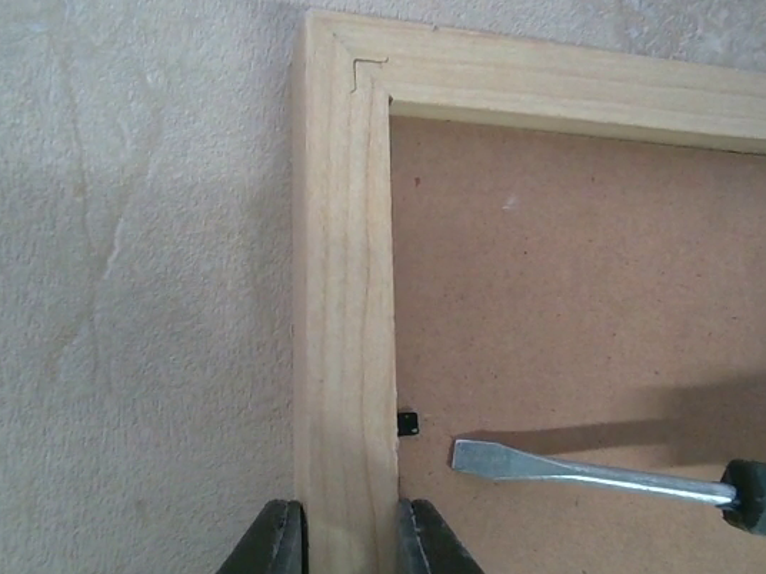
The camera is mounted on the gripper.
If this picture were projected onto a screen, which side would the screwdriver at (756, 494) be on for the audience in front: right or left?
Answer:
Right.
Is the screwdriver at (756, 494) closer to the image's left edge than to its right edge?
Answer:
No.
